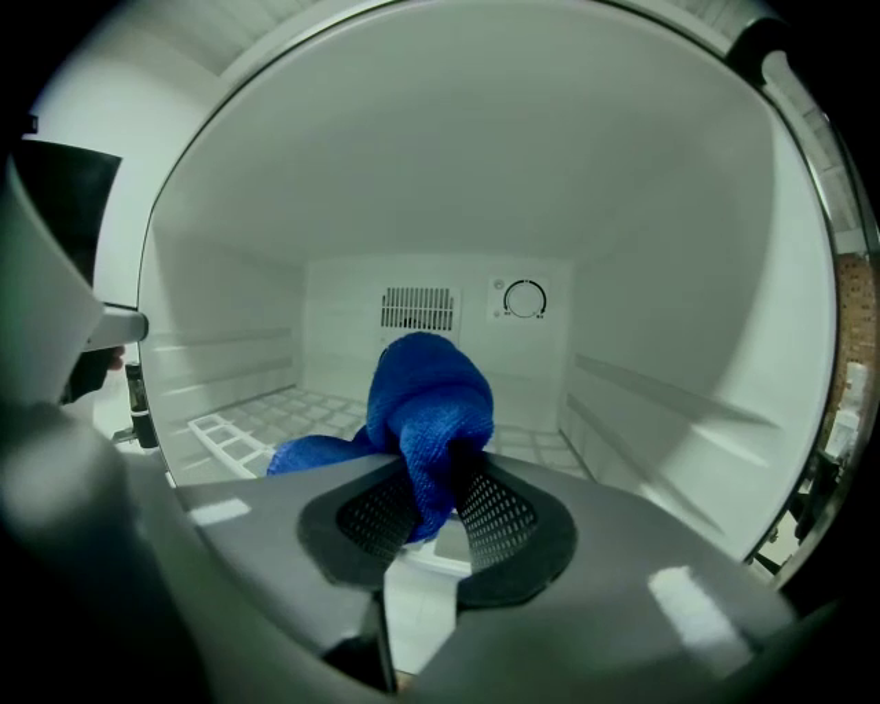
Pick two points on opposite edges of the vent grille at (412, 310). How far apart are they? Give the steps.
True size ≈ 8.7 cm
Endpoints: (381, 310), (453, 310)
Apparent size = 453 - 381 = 72 px
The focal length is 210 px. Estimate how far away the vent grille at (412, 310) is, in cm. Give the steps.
Depth = focal length · true size / apparent size = 210 · 8.7 / 72 = 25.4 cm
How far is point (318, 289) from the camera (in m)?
0.259
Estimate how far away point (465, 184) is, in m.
0.105
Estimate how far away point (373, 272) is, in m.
0.242
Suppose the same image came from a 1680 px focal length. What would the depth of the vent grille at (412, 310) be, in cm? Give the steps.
Depth = focal length · true size / apparent size = 1680 · 8.7 / 72 = 203.0 cm
